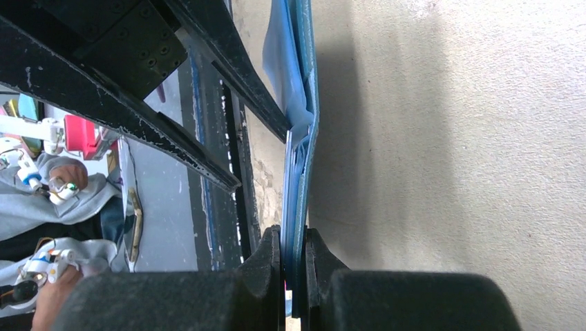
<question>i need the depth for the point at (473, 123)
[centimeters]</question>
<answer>Roughly 13.3 centimetres from the viewpoint.</answer>
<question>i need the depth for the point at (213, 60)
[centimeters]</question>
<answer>Roughly 13.6 centimetres from the viewpoint.</answer>
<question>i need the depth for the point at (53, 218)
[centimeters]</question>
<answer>Roughly 95.0 centimetres from the viewpoint.</answer>
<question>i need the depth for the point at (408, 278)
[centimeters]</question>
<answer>Roughly 3.4 centimetres from the viewpoint.</answer>
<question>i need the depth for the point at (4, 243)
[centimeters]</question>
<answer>Roughly 91.9 centimetres from the viewpoint.</answer>
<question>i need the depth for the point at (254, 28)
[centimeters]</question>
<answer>Roughly 26.6 centimetres from the viewpoint.</answer>
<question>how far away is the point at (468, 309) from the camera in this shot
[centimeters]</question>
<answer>Estimated at 3.1 centimetres.</answer>
